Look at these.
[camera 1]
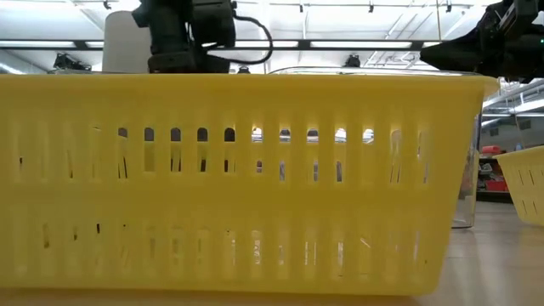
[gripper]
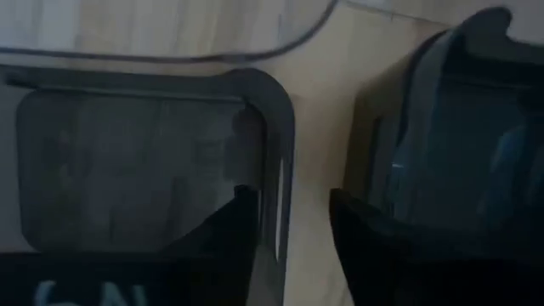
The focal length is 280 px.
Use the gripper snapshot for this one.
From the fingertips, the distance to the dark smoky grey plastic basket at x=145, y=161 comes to 9.8 cm.
